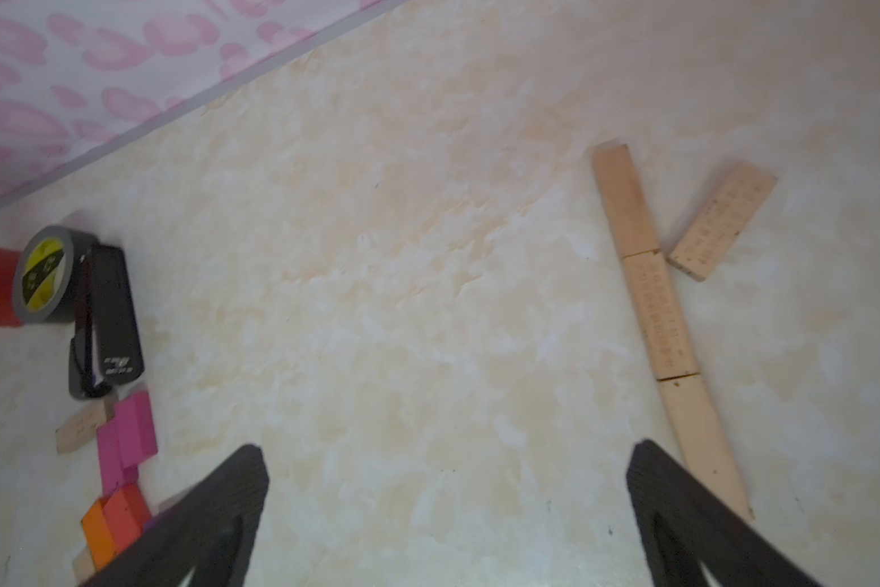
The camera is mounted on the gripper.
### Sorting the orange block at 126,510 and the plain wood building block at 744,190 by pixel x in descending order, which comes first, the orange block at 126,510 or the plain wood building block at 744,190?
1. the orange block
2. the plain wood building block
2

### If the wrist camera were aimed at the plain wood building block at 744,190, which way should it pan to aim at the orange block at 126,510, right or left?
1. left
2. right
1

